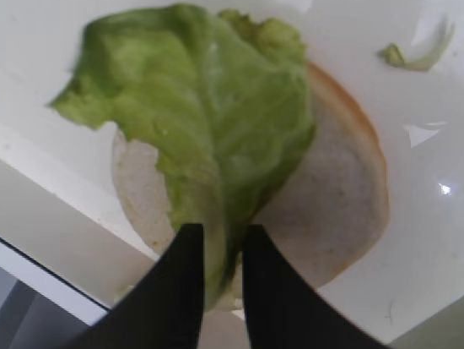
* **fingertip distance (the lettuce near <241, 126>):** 40 mm
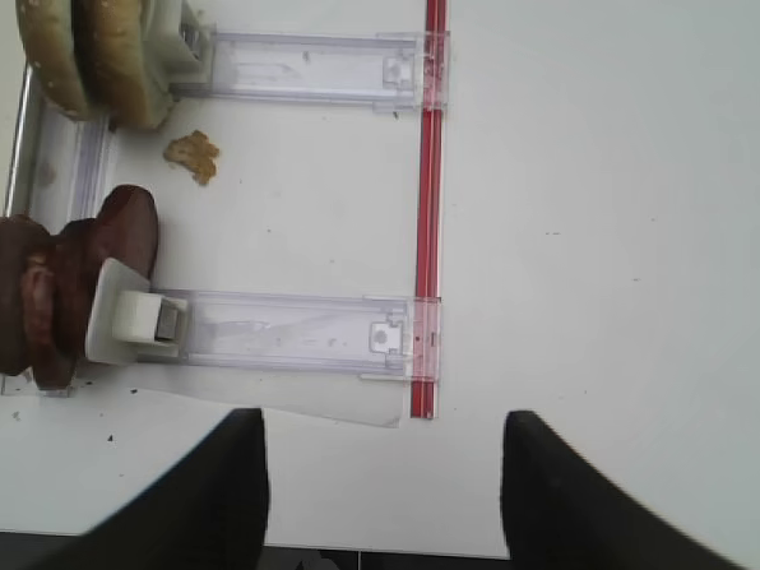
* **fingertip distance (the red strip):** 164 mm
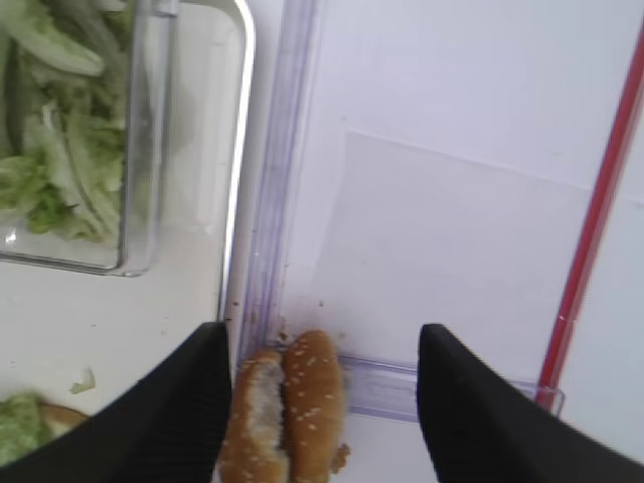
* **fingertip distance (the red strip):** 211 mm
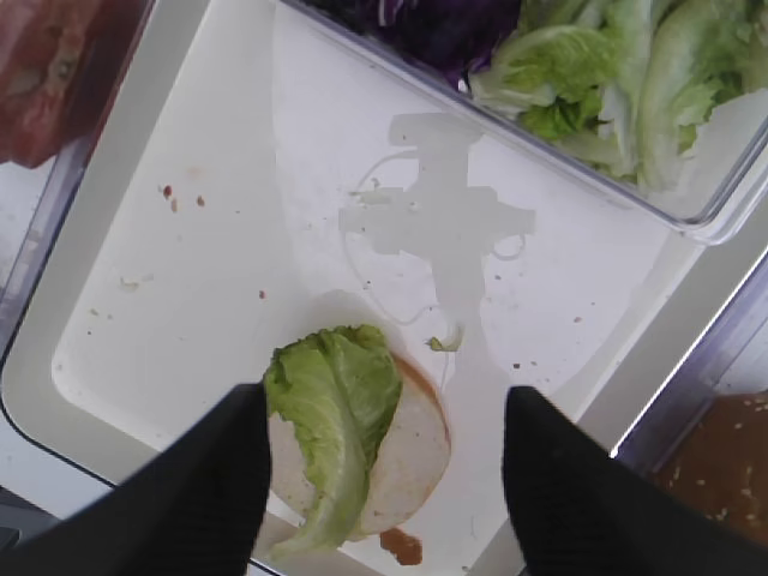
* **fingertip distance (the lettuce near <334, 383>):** 125 mm
